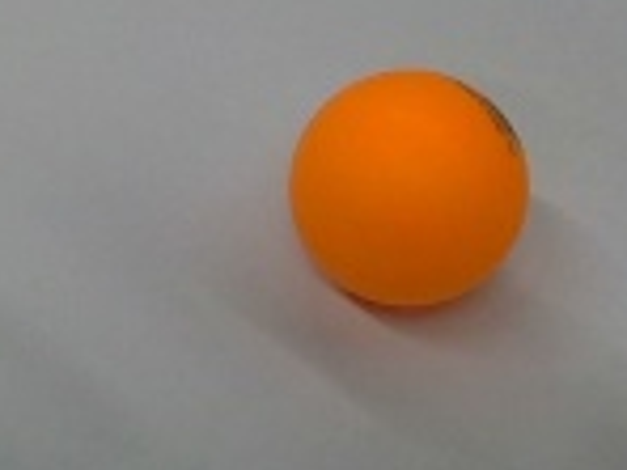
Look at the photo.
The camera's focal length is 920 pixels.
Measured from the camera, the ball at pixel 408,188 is 0.146 meters away.
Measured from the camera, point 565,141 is 0.194 meters away.
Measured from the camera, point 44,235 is 0.175 meters away.
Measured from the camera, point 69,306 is 0.165 meters away.
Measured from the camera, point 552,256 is 0.177 meters away.
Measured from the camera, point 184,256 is 0.173 meters away.
